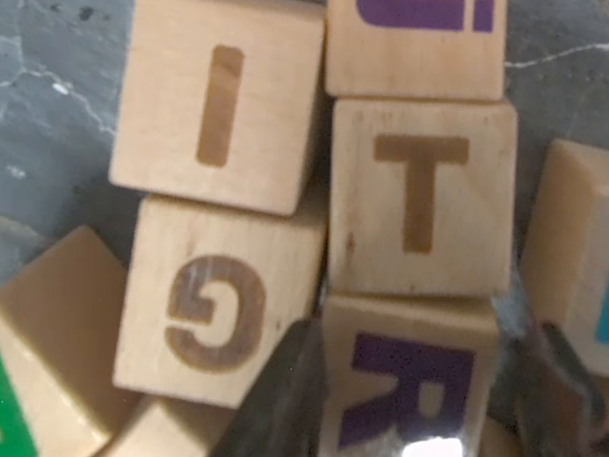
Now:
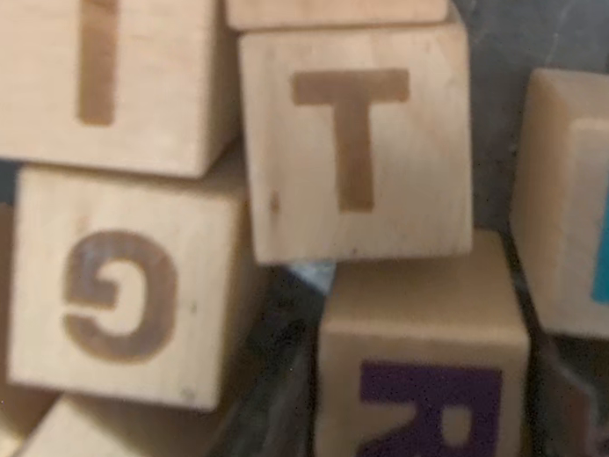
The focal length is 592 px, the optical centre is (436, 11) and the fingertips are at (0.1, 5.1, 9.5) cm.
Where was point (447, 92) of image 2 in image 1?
[499, 160]
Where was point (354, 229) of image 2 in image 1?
[414, 268]
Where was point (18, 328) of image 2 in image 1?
[126, 336]
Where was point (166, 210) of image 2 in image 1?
[261, 241]
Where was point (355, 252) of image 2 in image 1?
[413, 288]
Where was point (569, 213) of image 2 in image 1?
[584, 265]
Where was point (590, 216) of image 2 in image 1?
[600, 270]
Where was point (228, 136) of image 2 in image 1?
[312, 181]
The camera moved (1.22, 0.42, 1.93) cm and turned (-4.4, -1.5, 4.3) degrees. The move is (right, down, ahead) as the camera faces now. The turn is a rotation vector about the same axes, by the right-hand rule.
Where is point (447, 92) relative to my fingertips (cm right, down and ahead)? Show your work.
Same point in image 1: (499, 160)
Lens distortion: small
Without the rotation = (499, 160) rotated by (4.4, 1.5, -4.3) degrees = (523, 107)
Disparity in x = 523 - 447 = 76 px
Pixels from centre = 523 - 436 = 87 px
Depth = (focal length × move right - pixels from centre × move ahead) / disparity = (592 × 1.22 - 87 × 1.93) / 76 = (722.24 - 167.91) / 76 = 554.33 / 76 = 7.3 cm
Right of the camera = (x - centre x) × depth / focal length = (447 - 436) × 7.3 / 592 = 0.1 cm
Down from the camera = (y - centre y) × depth / focal length = (92 - 11) × 7.3 / 592 = 1.0 cm
From the fingertips = (right, down, depth) - fingertips = (0.1, 1.0, 7.3) - (0.1, 5.1, 9.5) = (0.0, -4.1, -2.2) cm
Between the fingers? no
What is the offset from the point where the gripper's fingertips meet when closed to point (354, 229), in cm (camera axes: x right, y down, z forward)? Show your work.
Same point in image 1: (414, 268)
Lens distortion: small
Without the rotation = (414, 268) rotated by (4.4, 1.5, -4.3) degrees = (447, 216)
Disparity in x = 447 - 354 = 93 px
Pixels from centre = 447 - 436 = 11 px
Depth = (focal length × move right - pixels from centre × move ahead) / disparity = (592 × 1.22 - 11 × 1.93) / 93 = (722.24 - 21.23) / 93 = 701.01 / 93 = 7.5 cm
Right of the camera ≈ -1.0 cm
Down from the camera ≈ 2.6 cm
From the fingertips = (right, down, depth) - fingertips = (-1.0, 2.6, 7.5) - (0.1, 5.1, 9.5) = (-1.1, -2.5, -2.0) cm
Between the fingers? no
